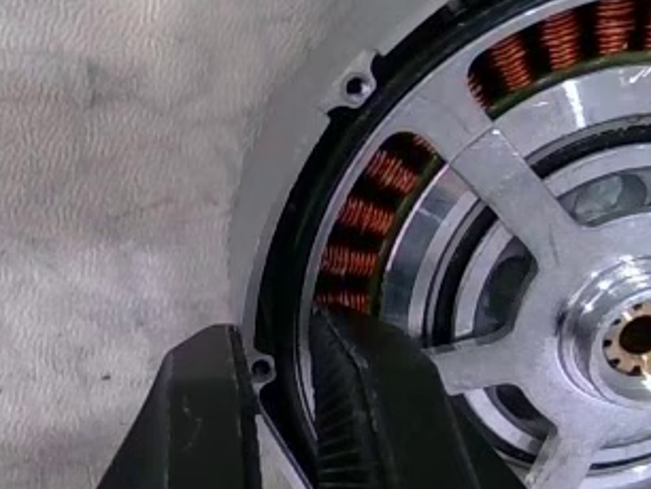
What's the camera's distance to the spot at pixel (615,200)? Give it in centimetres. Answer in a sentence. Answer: Looking through the camera, the spot at pixel (615,200) is about 11.6 centimeters away.
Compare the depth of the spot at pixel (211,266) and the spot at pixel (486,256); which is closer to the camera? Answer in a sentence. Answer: Measured from the camera, the closer of the spot at pixel (211,266) and the spot at pixel (486,256) is the spot at pixel (486,256).
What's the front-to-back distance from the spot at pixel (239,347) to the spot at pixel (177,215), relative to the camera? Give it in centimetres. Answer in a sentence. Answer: The distance from the camera to the spot at pixel (177,215) exceeds that to the spot at pixel (239,347) by 4.4 centimeters.
